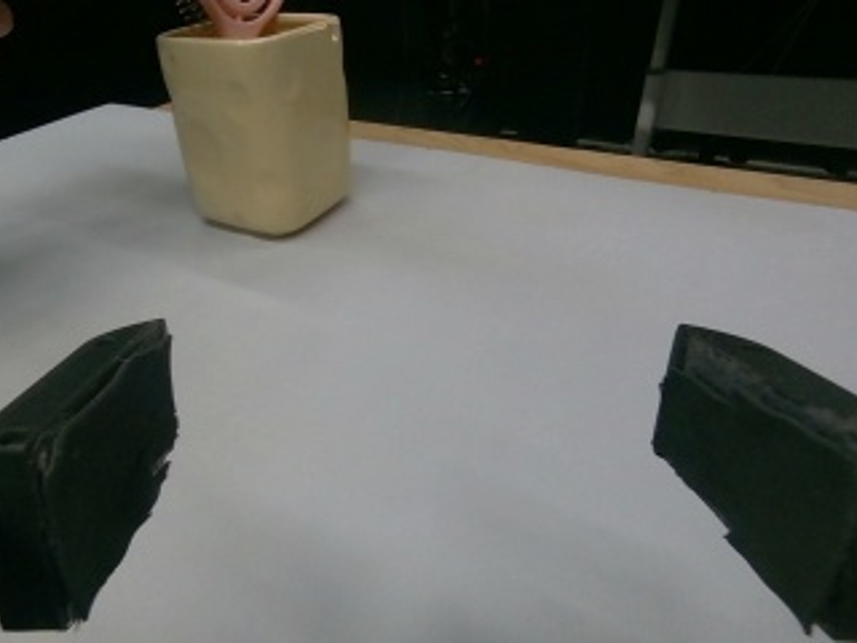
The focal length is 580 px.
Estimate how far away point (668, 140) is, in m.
1.55
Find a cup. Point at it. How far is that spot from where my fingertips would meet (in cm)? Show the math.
Where the fingertips would meet: at (401, 354), depth ≈ 11.2 cm
Cup: at (261, 121), depth ≈ 30.3 cm
Ahead = object depth - fingertip depth = 30.3 - 11.2 = 19.1 cm
Right of the fingertips ≈ -5.8 cm
Down from the fingertips ≈ -11.0 cm
Distance = √(ahead² + right² + down²) = √(19.1² + (-5.8)² + (-11.0)²) = 22.8 cm
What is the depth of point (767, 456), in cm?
7.0
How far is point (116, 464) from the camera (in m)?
0.07
